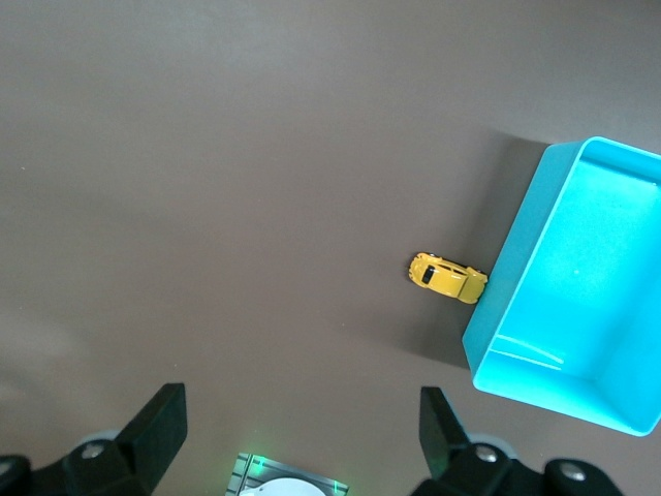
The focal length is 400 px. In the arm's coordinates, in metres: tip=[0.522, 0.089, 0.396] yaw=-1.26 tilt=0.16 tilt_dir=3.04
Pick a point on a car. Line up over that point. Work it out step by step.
Car: at (446, 277)
Where the gripper would land: (340, 217)
Offset right in the image ≈ 0.143 m
Offset up in the image ≈ -0.075 m
Image right, in the arm's axes = (cos(yaw), sin(yaw)) = (cos(-1.26), sin(-1.26)) = (0.306, -0.952)
Image up, in the arm's axes = (-sin(yaw), cos(yaw)) = (0.952, 0.306)
Move = offset right × image right + offset up × image up = 0.143 × (0.306, -0.952) + (-0.075) × (0.952, 0.306) = (-0.028, -0.159) m
Target = tip + move = (0.522, 0.089) + (-0.028, -0.159) = (0.494, -0.070) m
Length of the move = √((-0.028)² + (-0.159)²) = 0.161 m
Lined up before moving (within 0.02 m)? 0.161 ≥ 0.02, so no
